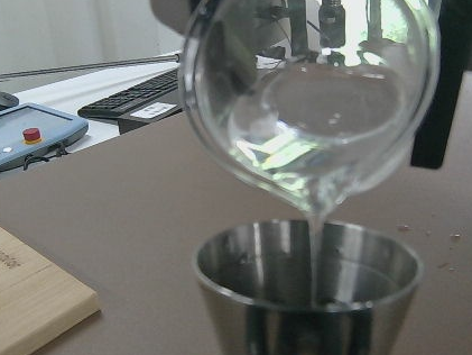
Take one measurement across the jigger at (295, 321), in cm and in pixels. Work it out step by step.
True span ≈ 3.7 cm
Opposite edges: (211, 321), (404, 321)
Span in the image = 404 − 211 = 193 px
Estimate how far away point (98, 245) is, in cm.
50.1
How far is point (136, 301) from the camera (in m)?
0.42
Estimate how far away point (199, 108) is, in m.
0.11
